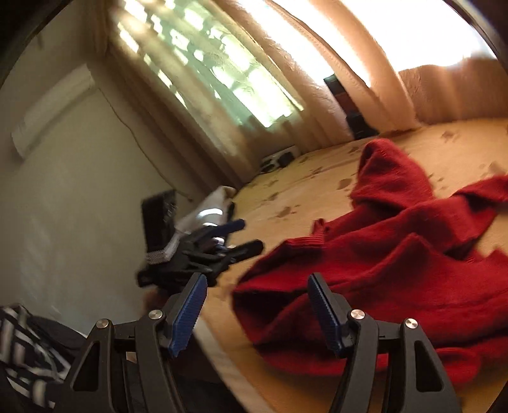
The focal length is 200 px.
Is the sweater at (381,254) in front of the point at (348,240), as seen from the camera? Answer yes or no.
yes
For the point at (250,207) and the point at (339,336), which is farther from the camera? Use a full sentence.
Given the point at (250,207) and the point at (339,336), the farther one from the lens is the point at (250,207).
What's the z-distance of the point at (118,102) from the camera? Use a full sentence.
From the viewpoint of this photo, the point at (118,102) is 101.6 cm away.
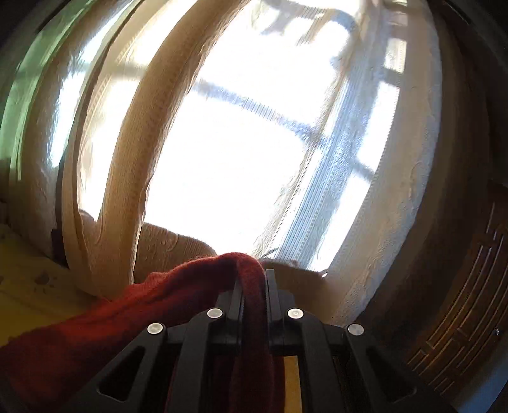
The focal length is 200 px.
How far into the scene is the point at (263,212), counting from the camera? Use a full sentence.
The distance between the lens and the point at (263,212) is 34.8 cm.
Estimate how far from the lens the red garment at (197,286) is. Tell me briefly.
The red garment at (197,286) sits 12.4 cm from the camera.
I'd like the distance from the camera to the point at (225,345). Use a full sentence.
In camera coordinates, the point at (225,345) has a depth of 6.3 cm.
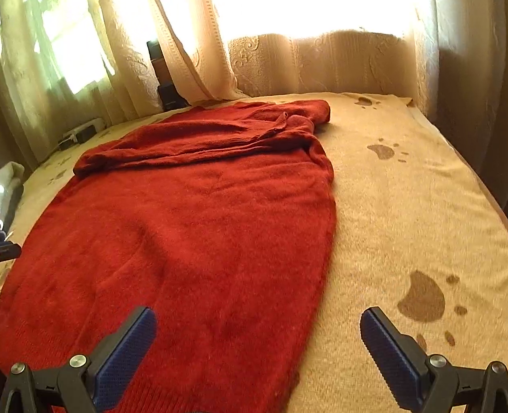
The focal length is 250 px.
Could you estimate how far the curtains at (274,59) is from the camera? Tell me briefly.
The curtains at (274,59) are at a depth of 52.9 cm.
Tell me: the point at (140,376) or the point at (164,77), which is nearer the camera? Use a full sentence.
Looking at the point at (140,376) and the point at (164,77), the camera sits closer to the point at (140,376).
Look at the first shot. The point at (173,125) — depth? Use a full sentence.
The point at (173,125) appears at a camera distance of 108.3 cm.
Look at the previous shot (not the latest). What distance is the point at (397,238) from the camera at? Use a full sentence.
The distance between the lens and the point at (397,238) is 28.7 cm.
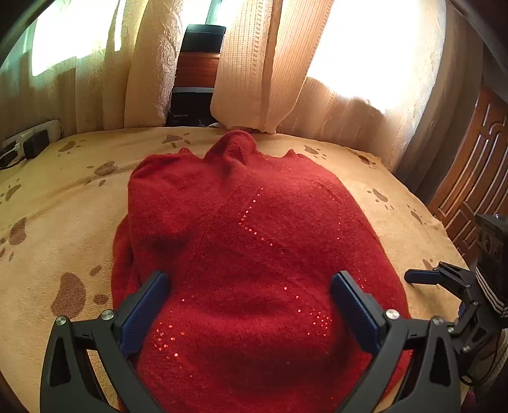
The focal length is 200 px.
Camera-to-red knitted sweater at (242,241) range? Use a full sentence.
The z-distance from the camera to the red knitted sweater at (242,241) is 10.6 cm.
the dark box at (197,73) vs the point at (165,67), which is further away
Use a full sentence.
Between the point at (165,67) and the dark box at (197,73), the one that lies farther from the camera is the dark box at (197,73).
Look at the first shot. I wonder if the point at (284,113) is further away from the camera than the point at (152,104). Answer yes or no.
no
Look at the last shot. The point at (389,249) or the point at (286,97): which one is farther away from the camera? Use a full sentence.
Out of the point at (389,249) and the point at (286,97), the one further from the camera is the point at (286,97).
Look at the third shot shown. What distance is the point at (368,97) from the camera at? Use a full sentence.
Relative to the camera, the point at (368,97) sits at a depth of 46.5 cm.
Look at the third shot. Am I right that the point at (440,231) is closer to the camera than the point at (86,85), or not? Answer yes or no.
yes
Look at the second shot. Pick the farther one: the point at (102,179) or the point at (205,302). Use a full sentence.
Looking at the point at (102,179) and the point at (205,302), the one further back is the point at (102,179).
